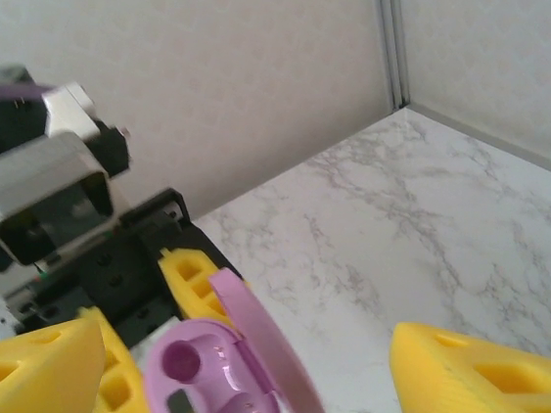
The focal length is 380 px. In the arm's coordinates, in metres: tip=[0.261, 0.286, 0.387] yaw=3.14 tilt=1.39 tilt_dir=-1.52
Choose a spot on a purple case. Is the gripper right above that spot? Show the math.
Purple case: pixel (232, 374)
Going straight down, the gripper lands at: (274, 377)
Gap right in the picture ≈ -0.021 m
Gap up in the picture ≈ 0.016 m
Picture right, in the arm's axes = (cos(yaw), sin(yaw)) = (cos(3.14), sin(3.14)) = (-1.000, 0.002)
Picture up, in the arm's axes = (-sin(yaw), cos(yaw)) = (-0.002, -1.000)
Move = gap right × picture right + gap up × picture up = -0.021 × (-1.000, 0.002) + 0.016 × (-0.002, -1.000) = (0.021, -0.016) m
New position = tip + move = (0.261, 0.286) + (0.021, -0.016) = (0.282, 0.270) m
Distance to move = √(0.021² + (-0.016)²) = 0.026 m
Lined up (within 0.02 m)? 0.026 ≥ 0.02, so no
